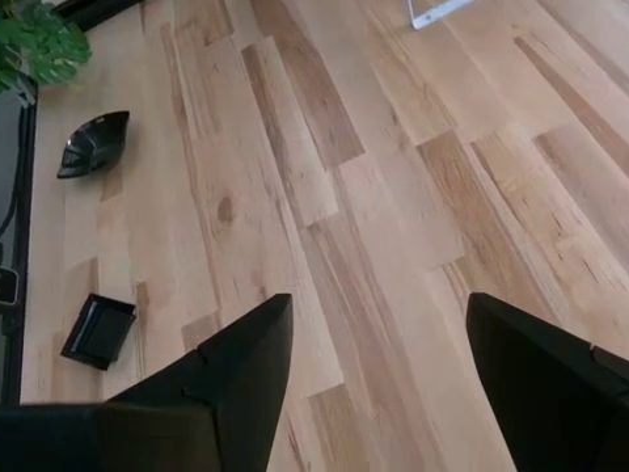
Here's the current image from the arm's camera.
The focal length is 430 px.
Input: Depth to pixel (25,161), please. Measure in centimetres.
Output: Around 60.0 cm.
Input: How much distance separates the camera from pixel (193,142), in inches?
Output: Roughly 19.7 in.
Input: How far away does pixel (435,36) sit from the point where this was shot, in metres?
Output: It's roughly 0.441 m from the lens.
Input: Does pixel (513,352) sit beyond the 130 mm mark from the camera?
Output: no
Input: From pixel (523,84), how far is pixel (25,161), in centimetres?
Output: Estimated: 62.4 cm.
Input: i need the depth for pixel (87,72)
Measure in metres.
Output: Pixel (87,72) sits about 0.643 m away.
